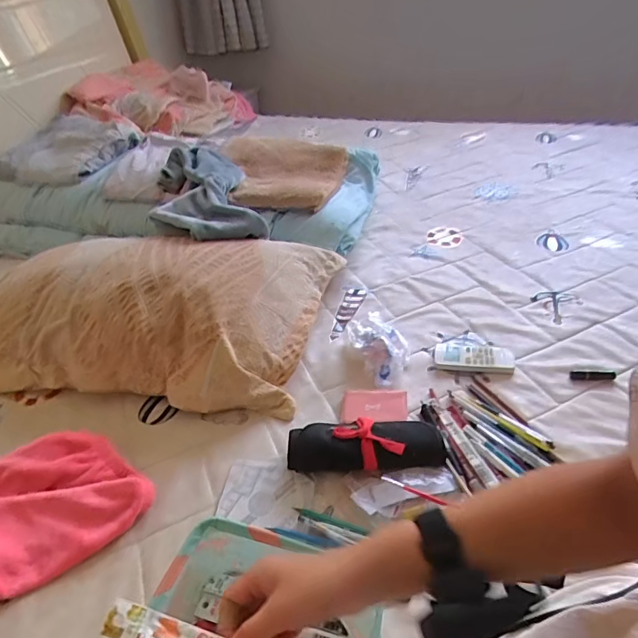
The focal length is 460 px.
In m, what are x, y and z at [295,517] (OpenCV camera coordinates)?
(-0.030, 0.255, 0.595)

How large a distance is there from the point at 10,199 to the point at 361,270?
0.951m

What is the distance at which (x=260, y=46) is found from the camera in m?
2.147

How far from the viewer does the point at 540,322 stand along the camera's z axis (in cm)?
85.7

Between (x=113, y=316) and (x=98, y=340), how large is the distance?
0.048 metres

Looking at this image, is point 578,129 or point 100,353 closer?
point 100,353

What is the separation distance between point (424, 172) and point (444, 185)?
0.372 feet

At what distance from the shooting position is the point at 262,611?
0.335 m

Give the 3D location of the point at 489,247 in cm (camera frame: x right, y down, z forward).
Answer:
(40.0, -16.8, 108.6)

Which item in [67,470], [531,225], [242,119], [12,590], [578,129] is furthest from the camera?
[242,119]

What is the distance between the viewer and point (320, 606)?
0.334 m

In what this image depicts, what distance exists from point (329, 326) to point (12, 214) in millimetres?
951

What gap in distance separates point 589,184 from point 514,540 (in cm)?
131.0

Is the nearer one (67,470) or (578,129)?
(67,470)

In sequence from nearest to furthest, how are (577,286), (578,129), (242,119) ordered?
(577,286) → (578,129) → (242,119)

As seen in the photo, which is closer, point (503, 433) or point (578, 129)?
point (503, 433)

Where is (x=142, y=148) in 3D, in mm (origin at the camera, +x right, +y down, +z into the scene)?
(-468, -450, 1227)

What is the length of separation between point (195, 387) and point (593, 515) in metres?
0.563

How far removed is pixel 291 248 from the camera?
91.8 centimetres

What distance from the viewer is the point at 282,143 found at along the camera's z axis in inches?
48.67

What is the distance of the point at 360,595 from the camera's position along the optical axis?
1.107ft

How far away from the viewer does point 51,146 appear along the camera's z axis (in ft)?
4.225

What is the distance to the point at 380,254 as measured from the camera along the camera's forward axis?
1087mm
